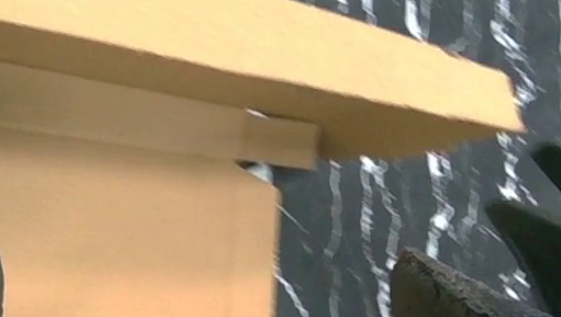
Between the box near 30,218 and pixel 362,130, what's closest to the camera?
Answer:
The box near 30,218 sits closer.
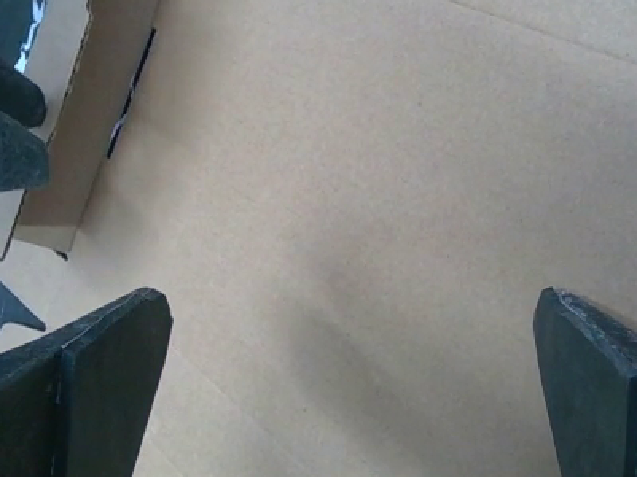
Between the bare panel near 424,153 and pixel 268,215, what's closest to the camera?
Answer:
The bare panel near 424,153 sits closer.
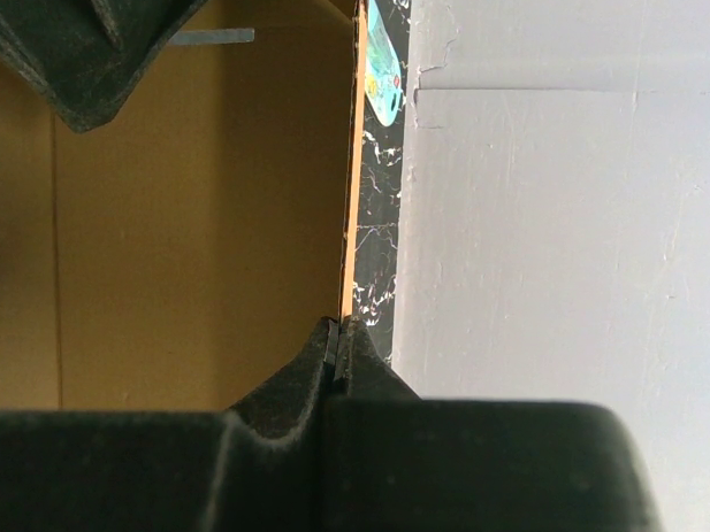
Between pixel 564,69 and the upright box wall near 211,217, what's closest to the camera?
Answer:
The upright box wall near 211,217 sits closer.
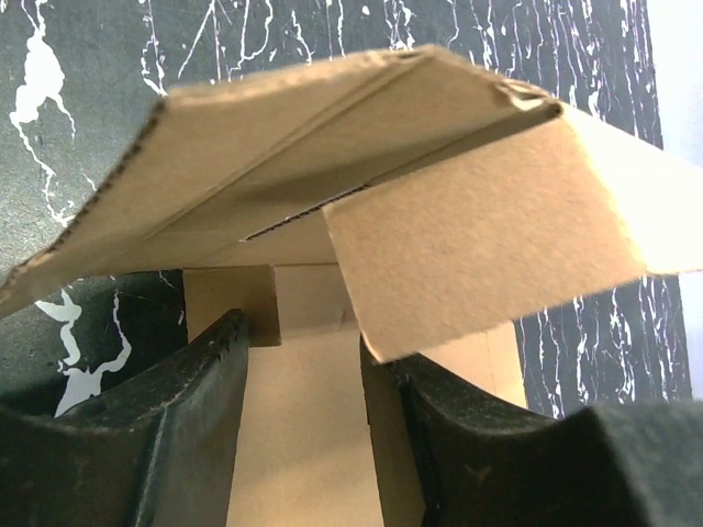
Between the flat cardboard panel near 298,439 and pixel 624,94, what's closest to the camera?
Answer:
The flat cardboard panel near 298,439 sits closer.
